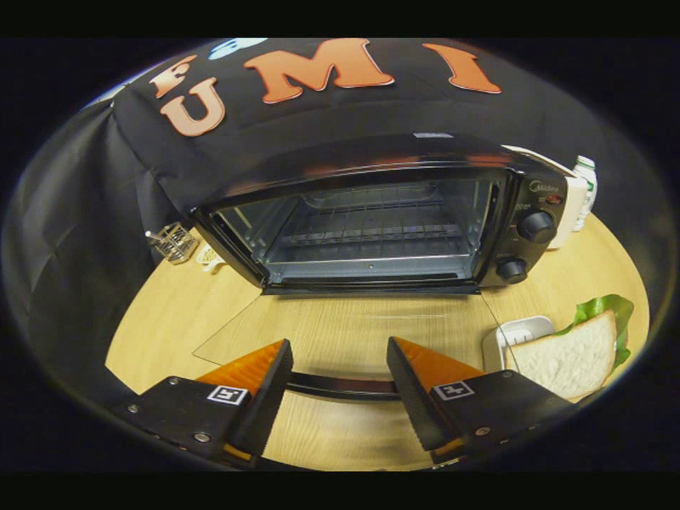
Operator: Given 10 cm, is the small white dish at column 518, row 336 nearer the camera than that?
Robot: nope
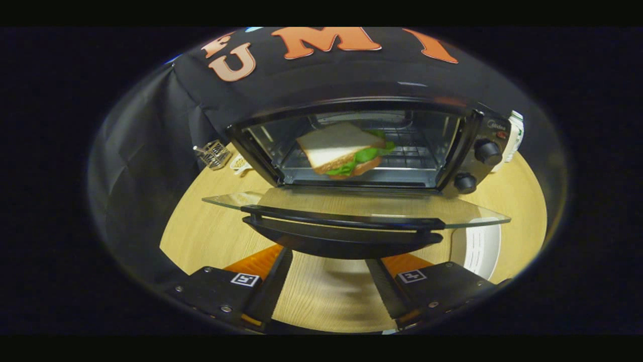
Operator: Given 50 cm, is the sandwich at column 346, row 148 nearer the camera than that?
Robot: yep
